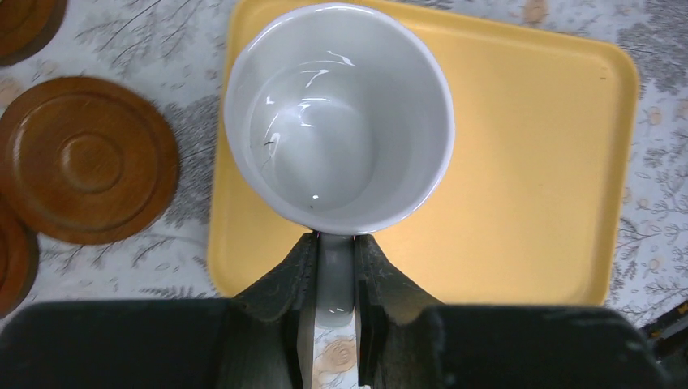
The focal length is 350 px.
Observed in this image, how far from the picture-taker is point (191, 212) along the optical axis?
24.4cm

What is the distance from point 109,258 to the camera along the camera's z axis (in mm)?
238

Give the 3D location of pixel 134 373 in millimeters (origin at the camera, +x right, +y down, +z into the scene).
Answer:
(-18, 15, 30)

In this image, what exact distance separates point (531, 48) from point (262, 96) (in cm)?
23.0

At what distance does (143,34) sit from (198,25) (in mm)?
37

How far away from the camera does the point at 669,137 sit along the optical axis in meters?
0.289

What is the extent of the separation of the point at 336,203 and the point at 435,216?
13.4cm

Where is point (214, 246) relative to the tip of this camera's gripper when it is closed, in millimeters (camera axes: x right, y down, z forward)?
(-88, 15, 90)

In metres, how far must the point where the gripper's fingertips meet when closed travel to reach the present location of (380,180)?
0.033

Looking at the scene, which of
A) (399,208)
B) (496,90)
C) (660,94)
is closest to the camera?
(399,208)

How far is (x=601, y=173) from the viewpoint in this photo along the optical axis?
0.924 ft

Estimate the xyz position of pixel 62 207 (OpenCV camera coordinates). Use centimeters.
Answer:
(-18.5, 0.6, 22.5)

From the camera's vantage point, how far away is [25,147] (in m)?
0.219

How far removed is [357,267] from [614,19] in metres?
0.317

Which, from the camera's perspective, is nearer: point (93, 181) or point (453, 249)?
point (93, 181)

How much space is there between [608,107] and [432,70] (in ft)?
0.751

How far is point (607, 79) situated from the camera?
0.275 metres

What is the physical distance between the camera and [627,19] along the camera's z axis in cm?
27.7

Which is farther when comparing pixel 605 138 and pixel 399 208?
pixel 605 138

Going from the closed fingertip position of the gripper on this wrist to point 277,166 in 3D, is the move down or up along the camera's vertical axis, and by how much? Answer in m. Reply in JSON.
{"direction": "up", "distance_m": 0.032}

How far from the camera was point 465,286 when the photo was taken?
273 mm

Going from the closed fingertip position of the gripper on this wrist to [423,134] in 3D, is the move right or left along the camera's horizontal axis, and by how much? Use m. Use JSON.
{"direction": "right", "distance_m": 0.035}

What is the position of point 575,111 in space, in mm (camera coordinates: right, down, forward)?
(183, -69, 275)

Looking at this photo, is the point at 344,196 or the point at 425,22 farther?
the point at 425,22

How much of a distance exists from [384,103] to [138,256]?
0.658 ft

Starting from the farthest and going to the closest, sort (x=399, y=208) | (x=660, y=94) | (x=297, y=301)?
(x=660, y=94) → (x=399, y=208) → (x=297, y=301)

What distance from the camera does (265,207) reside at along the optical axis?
24.7 centimetres
